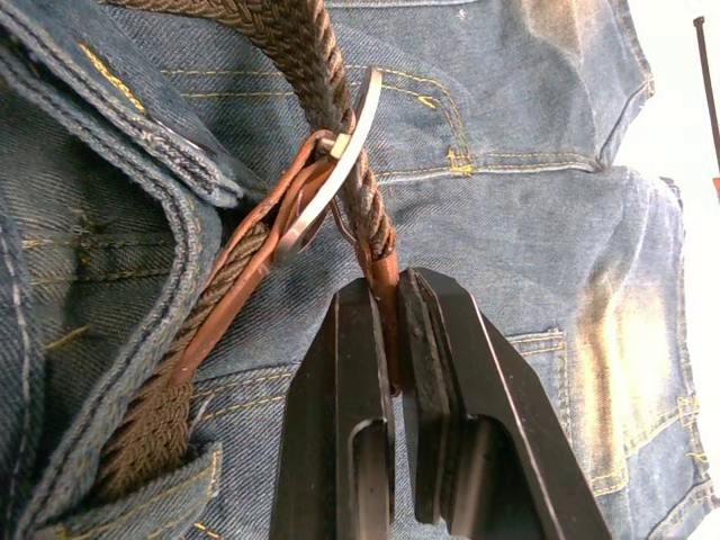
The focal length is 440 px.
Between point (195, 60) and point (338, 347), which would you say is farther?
point (195, 60)

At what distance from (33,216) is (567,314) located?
248 mm

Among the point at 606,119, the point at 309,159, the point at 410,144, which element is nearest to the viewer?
the point at 309,159

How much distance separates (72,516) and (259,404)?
0.06 metres

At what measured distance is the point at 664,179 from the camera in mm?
399

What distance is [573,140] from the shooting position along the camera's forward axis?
0.26 meters

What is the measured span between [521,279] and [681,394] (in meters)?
0.27

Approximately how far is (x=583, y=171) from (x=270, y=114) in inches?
7.83

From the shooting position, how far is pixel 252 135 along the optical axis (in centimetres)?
13.5

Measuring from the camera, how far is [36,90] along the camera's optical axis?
0.245 feet

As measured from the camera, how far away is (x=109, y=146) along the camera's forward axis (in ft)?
0.26

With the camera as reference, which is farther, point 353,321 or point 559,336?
point 559,336

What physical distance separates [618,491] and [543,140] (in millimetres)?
214

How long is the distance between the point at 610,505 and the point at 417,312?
0.867 feet

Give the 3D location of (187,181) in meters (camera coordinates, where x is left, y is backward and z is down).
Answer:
(0.034, -0.087, -0.016)

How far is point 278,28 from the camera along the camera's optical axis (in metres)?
0.12

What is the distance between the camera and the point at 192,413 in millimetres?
117

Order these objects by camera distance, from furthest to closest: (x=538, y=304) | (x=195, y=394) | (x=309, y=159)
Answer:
(x=538, y=304)
(x=195, y=394)
(x=309, y=159)

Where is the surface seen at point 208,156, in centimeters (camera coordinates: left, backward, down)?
(3.1, -9.1, -2.2)

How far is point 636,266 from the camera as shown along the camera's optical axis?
1.080 ft

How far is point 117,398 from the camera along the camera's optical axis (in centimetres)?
8.0

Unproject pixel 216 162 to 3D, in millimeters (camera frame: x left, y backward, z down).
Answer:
(30, -93, -21)

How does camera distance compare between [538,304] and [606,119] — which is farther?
[606,119]
